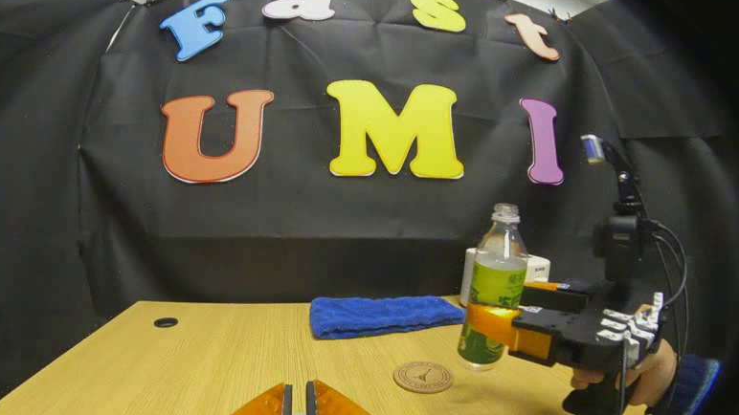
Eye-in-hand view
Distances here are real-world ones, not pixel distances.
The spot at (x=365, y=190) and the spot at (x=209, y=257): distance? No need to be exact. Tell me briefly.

~44cm

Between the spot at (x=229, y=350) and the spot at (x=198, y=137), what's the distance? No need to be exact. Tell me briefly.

About 63cm.

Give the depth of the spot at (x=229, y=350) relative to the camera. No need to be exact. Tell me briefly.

About 41cm.

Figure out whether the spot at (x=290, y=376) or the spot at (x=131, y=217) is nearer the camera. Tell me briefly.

Looks like the spot at (x=290, y=376).

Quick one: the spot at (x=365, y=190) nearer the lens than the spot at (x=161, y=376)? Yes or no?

No

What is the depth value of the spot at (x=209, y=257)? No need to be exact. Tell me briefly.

Depth: 68cm.

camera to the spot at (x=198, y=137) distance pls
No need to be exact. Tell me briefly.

About 72cm from the camera.

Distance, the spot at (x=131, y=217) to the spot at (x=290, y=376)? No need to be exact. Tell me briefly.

66cm

